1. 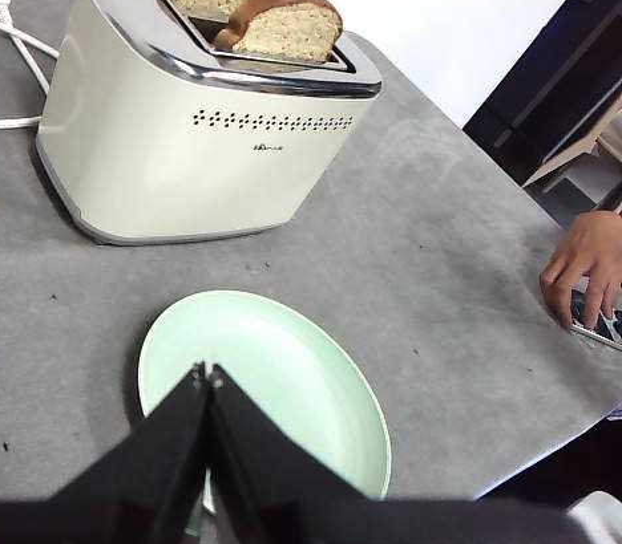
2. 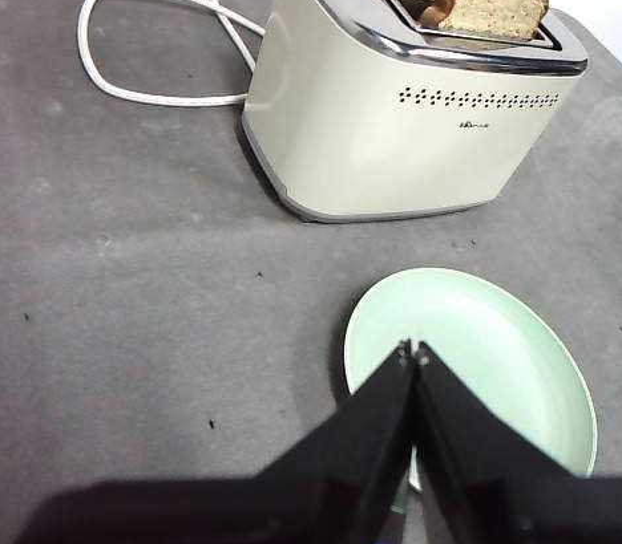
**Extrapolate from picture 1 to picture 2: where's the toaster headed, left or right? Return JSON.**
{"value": "right"}

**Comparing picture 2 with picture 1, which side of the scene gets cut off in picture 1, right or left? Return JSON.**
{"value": "left"}

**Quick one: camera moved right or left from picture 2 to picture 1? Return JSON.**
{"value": "right"}

